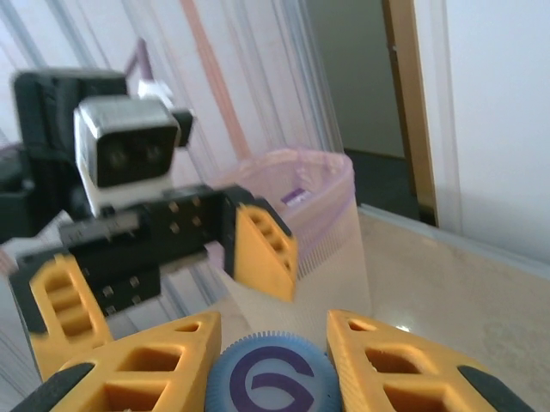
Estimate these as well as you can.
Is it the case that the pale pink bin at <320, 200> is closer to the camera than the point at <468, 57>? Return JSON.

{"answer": true}

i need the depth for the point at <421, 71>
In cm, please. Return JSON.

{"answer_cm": 69.5}

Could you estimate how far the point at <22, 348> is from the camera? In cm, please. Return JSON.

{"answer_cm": 67.1}

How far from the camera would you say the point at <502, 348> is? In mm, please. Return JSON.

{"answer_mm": 498}

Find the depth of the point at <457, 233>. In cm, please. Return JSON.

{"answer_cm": 82.7}

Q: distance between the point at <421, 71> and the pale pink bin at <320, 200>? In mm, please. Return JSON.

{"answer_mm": 448}

